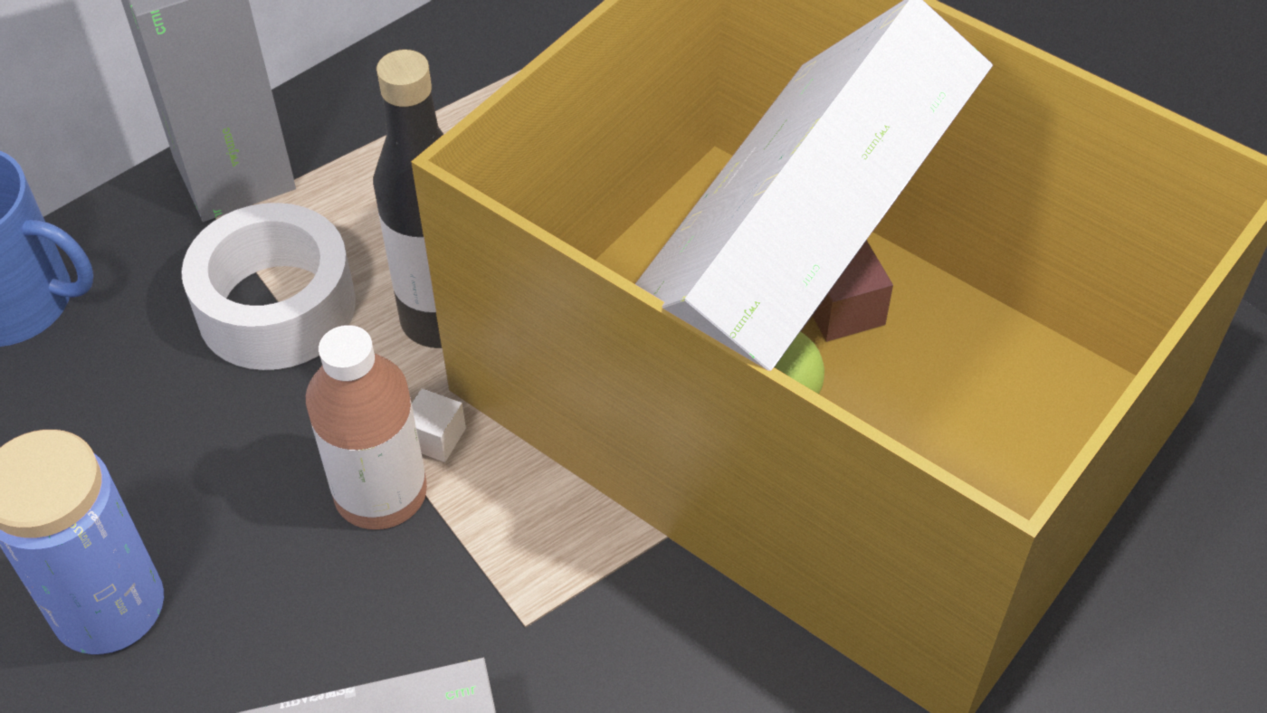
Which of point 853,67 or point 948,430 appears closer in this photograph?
point 853,67

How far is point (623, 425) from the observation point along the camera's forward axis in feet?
3.108

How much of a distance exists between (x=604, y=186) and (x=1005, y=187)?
10.60 inches

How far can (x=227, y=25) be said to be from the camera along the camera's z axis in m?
1.054

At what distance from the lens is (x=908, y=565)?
2.767ft

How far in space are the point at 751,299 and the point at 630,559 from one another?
0.824 ft

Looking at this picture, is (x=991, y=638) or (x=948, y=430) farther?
(x=948, y=430)

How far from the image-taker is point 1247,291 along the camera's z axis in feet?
7.451

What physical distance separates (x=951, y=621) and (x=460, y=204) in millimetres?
354

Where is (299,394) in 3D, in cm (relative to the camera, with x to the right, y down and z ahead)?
(-22.6, 2.5, 108.0)

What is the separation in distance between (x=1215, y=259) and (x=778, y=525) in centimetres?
31.8

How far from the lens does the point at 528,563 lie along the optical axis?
997 mm

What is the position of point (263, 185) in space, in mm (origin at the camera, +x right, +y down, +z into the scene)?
(-272, -125, 1173)

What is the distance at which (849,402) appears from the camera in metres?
1.067

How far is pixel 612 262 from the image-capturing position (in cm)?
114.3

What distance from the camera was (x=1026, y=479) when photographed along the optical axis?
40.54 inches

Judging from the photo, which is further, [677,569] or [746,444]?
[677,569]
